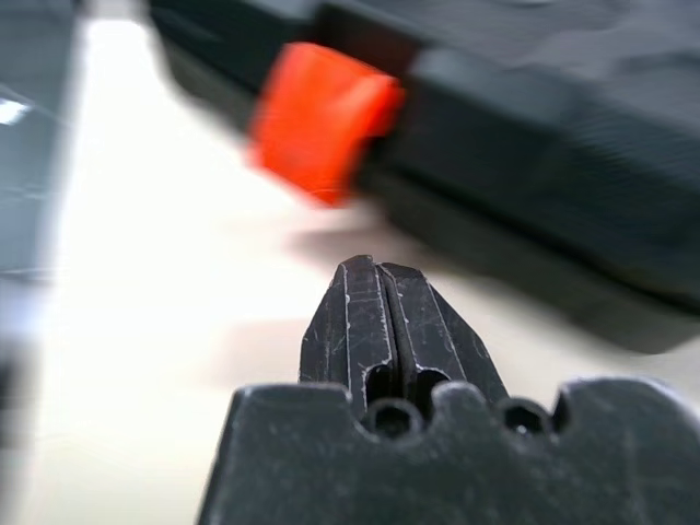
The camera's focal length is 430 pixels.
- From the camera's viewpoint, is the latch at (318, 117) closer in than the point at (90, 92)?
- Yes.
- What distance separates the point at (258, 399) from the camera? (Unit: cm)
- 4.9 cm.
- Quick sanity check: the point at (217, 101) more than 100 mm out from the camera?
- Yes.
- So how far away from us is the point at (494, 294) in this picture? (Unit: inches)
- 5.3 in.
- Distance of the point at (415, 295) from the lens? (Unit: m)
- 0.075 m.
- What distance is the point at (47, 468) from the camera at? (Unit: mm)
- 86 mm.
